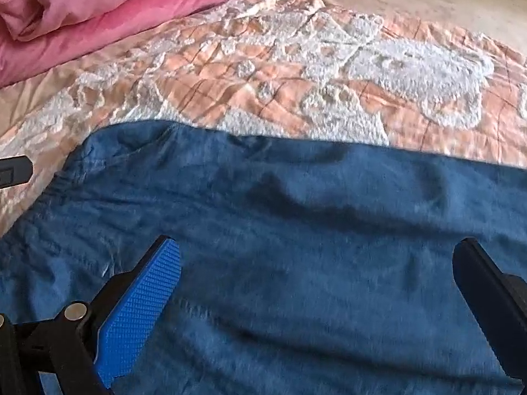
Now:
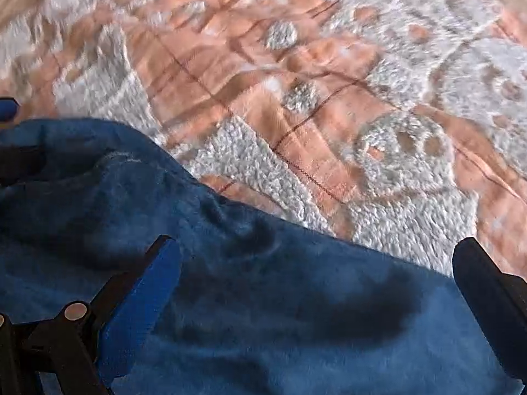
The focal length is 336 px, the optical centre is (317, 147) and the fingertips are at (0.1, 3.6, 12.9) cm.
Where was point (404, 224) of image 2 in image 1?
[337, 131]
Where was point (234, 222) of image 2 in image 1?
[246, 139]
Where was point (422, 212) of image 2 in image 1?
[346, 125]
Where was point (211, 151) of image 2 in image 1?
[224, 124]
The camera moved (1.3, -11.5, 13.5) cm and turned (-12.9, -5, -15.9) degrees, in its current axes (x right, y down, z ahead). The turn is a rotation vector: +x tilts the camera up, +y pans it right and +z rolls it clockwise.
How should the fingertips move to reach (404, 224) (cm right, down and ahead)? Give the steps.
In image 1: (337, 131)
Lens distortion: small
Without the rotation = (337, 131) rotated by (12.9, 5, 15.9) degrees = (382, 64)
Disparity in y = 64 - 224 = -160 px
Pixels from centre = 64 - 147 = -83 px
Depth = (focal length · move down - pixels from centre · move ahead) / disparity = (336 · (-11.5) - (-83) · 13.5) / (-160) = (-3864 - (-1120.5)) / (-160) = -2743.5 / (-160) = 17.1 cm
Right of the camera ≈ 4.6 cm
Down from the camera ≈ 4.1 cm
From the fingertips = (right, down, depth) - fingertips = (4.6, 4.1, 17.1) - (0.1, 3.6, 12.9) = (4.5, 0.5, 4.2) cm
Would closing now pinch that exact spot? no
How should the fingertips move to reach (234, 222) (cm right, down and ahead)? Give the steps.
In image 1: (246, 139)
Lens distortion: small
Without the rotation = (246, 139) rotated by (12.9, 5, 15.9) degrees = (289, 47)
Disparity in y = 47 - 222 = -175 px
Pixels from centre = 47 - 147 = -100 px
Depth = (focal length · move down - pixels from centre · move ahead) / disparity = (336 · (-11.5) - (-100) · 13.5) / (-175) = (-3864 - (-1350)) / (-175) = -2514 / (-175) = 14.4 cm
Right of the camera ≈ -3.7 cm
Down from the camera ≈ 3.3 cm
From the fingertips = (right, down, depth) - fingertips = (-3.7, 3.3, 14.4) - (0.1, 3.6, 12.9) = (-3.8, -0.3, 1.5) cm
Would closing now pinch that exact spot? maybe
